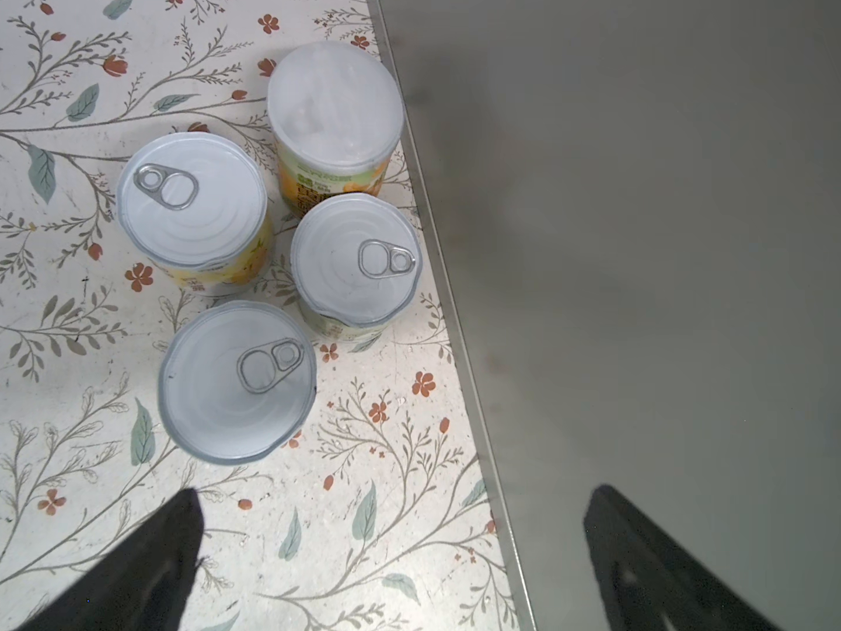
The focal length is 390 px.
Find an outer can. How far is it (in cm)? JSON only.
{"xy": [356, 251], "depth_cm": 22.4}
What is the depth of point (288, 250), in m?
0.278
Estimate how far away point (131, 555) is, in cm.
7.2
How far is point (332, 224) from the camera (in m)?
0.224
